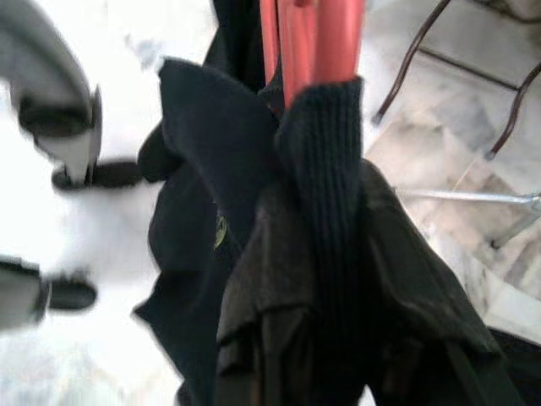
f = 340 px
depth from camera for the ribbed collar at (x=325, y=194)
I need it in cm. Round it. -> 6
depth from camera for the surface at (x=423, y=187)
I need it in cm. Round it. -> 102
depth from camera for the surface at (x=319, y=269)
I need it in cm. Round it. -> 6
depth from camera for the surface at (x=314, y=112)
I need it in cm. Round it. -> 6
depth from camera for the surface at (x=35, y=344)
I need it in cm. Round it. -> 68
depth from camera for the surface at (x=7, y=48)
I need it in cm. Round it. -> 31
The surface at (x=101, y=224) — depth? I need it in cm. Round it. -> 74
